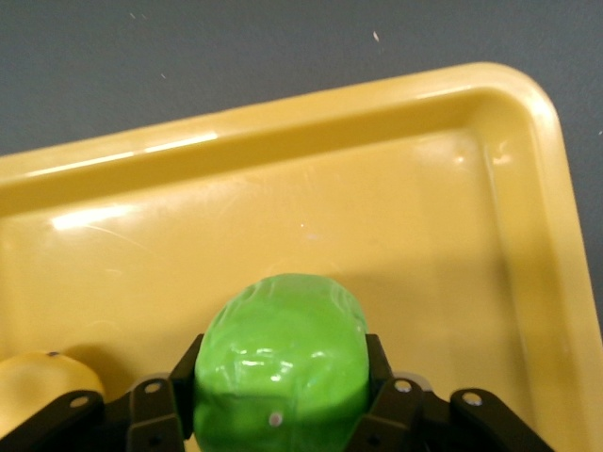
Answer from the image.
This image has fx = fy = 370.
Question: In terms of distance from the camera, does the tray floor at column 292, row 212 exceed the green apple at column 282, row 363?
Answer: Yes

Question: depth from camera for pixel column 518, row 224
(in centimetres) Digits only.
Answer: 19.0

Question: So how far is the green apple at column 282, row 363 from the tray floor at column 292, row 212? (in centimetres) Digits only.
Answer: 9.8

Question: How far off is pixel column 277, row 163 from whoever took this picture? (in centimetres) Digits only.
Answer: 19.8

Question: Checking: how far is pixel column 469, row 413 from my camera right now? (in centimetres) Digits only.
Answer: 9.8

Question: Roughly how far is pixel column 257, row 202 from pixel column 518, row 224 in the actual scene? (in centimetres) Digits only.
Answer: 13.8

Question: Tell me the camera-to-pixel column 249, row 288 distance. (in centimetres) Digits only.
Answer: 13.8

